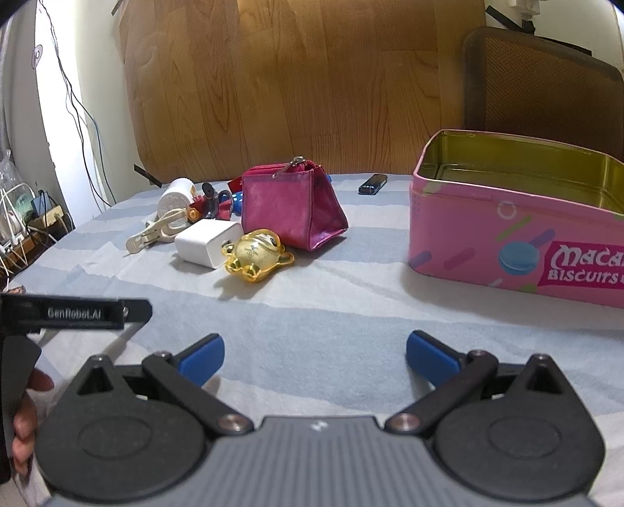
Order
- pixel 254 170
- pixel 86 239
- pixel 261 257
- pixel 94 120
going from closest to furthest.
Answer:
pixel 261 257 < pixel 254 170 < pixel 86 239 < pixel 94 120

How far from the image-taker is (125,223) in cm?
43.5

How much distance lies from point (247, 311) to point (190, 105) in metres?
0.50

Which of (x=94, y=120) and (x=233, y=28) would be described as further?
(x=94, y=120)

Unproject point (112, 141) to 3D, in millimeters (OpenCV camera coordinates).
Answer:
(-559, -345, 583)

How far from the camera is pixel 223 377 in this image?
148 millimetres

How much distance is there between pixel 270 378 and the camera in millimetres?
144

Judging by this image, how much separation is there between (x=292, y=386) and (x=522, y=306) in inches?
5.91

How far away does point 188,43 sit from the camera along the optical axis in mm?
397

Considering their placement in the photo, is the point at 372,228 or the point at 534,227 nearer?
the point at 534,227

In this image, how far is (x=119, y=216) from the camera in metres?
0.48

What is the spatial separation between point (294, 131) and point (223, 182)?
0.16m

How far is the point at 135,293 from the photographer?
0.23m

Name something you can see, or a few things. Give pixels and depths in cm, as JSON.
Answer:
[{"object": "striped cloth", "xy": [312, 312], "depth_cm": 18.3}, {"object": "pink biscuit tin", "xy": [519, 242], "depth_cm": 15.1}]

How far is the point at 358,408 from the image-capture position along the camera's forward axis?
123mm

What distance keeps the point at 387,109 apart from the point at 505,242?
1.170ft

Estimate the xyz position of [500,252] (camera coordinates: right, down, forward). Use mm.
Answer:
(116, -10, 161)

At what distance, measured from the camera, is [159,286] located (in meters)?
0.24
